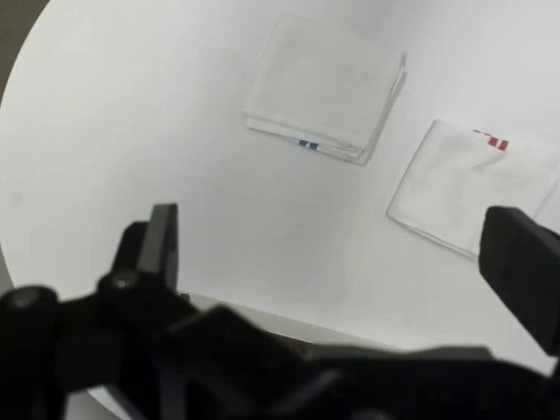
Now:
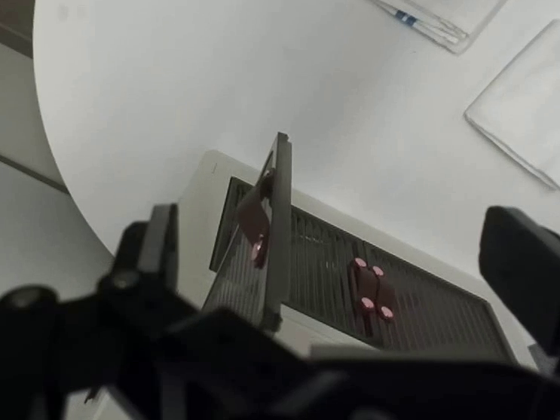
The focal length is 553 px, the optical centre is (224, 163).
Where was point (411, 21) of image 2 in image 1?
[314, 146]
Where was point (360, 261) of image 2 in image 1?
hidden
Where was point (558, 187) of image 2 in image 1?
hidden
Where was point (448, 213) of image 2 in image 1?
[402, 305]
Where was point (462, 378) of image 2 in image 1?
on the gripper
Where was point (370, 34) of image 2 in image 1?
[283, 163]
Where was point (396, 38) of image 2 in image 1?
[306, 162]
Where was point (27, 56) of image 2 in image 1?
hidden
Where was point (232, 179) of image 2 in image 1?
hidden
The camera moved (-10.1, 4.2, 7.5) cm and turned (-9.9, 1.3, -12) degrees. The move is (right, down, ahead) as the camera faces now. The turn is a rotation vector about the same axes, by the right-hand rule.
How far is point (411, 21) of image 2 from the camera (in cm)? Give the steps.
Same point in image 1: (314, 146)
Lens distortion: small
Without the rotation = (314, 146) rotated by (9.9, -1.3, 12) degrees = (314, 68)
Shift in x = 314 - 411 = -97 px
Pixels from centre = 314 - 224 = 90 px
Depth = (focal length * move right - pixels from centre * move ahead) / shift = (553 * (-10.1) - 90 * 7.5) / (-97) = (-5585.3 - 675) / (-97) = -6260.3 / (-97) = 64.5 cm
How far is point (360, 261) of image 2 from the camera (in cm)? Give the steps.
Same point in image 1: hidden, so can't triangulate
Estimated depth ≈ 68.6 cm
